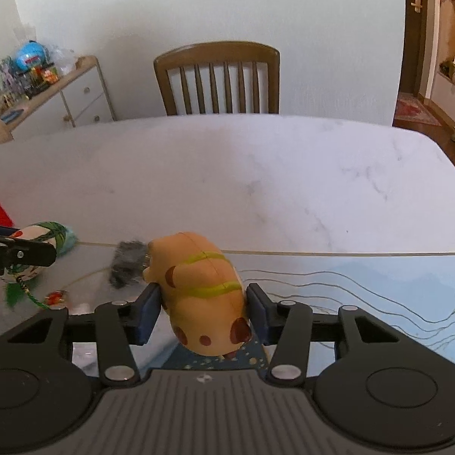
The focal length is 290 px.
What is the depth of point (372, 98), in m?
0.951
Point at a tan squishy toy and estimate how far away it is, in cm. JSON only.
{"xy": [202, 293], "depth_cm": 12.2}
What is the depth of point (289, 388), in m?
0.052
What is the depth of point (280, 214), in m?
0.299
